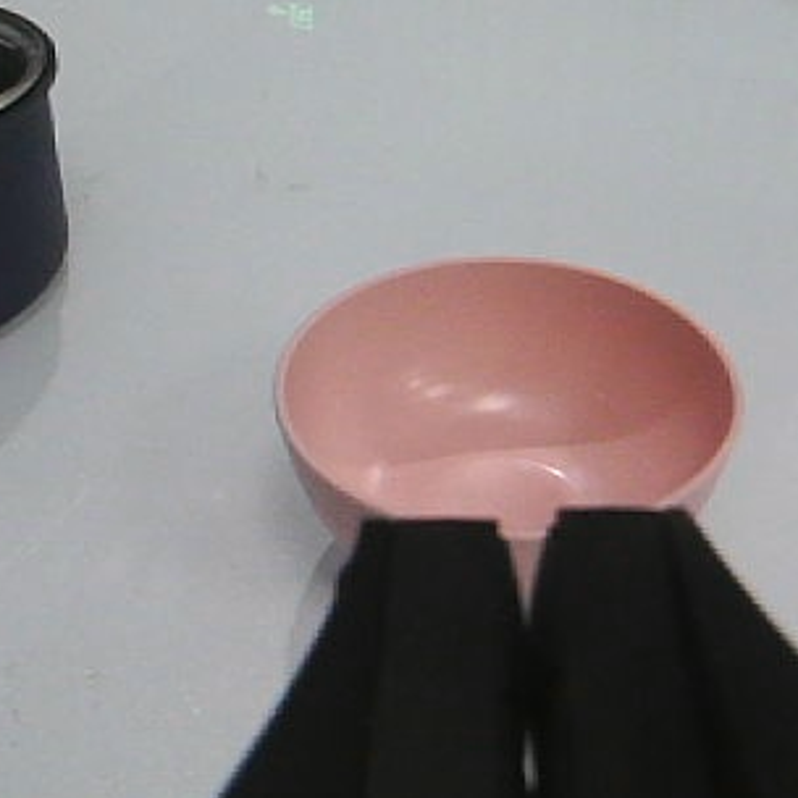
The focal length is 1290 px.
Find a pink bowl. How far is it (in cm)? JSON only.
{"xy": [507, 381], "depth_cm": 44.3}
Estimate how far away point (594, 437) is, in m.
0.426
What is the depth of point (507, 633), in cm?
9.3
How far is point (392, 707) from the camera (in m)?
0.085
